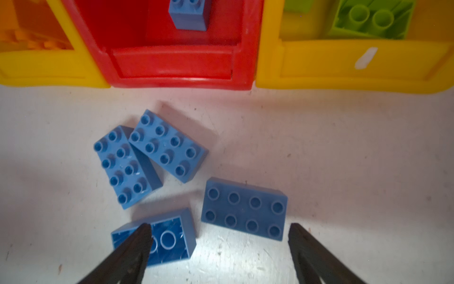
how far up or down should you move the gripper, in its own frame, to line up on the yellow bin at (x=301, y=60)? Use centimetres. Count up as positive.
9
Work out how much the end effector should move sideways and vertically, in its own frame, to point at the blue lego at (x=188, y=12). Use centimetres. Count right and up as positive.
(-3, 12)
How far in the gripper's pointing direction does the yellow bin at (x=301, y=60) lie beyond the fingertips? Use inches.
2
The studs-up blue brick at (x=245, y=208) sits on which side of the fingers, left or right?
right
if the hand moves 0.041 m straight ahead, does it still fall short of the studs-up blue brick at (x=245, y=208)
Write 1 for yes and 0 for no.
0
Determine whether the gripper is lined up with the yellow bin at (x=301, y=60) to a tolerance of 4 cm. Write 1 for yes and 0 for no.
0
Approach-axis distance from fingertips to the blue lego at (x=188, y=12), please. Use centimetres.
11
